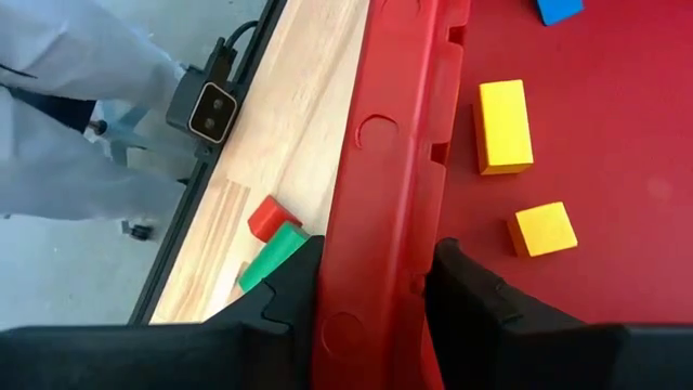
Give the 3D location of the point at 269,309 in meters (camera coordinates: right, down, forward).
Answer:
(-0.014, 0.021, 0.063)

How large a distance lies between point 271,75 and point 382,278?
0.30 metres

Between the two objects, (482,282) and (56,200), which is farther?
(56,200)

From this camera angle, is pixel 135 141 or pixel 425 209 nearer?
pixel 425 209

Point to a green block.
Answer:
(275, 255)

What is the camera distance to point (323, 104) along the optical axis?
1.035ft

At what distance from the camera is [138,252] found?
1102 mm

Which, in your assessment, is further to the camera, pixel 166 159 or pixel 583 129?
pixel 166 159

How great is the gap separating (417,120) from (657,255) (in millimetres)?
246

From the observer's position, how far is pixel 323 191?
0.986ft

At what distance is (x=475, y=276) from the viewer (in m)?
0.08

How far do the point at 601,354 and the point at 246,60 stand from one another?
1.169 ft

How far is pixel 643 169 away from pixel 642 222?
3.7cm

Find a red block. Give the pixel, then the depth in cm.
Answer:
(269, 217), 28.1 cm

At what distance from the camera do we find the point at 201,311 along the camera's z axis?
0.31 metres

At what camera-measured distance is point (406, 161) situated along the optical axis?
0.261 ft

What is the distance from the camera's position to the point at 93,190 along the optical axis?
0.64 m

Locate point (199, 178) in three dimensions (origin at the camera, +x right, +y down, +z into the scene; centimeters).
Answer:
(-13.6, -1.5, 32.9)

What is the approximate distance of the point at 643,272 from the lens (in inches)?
8.99
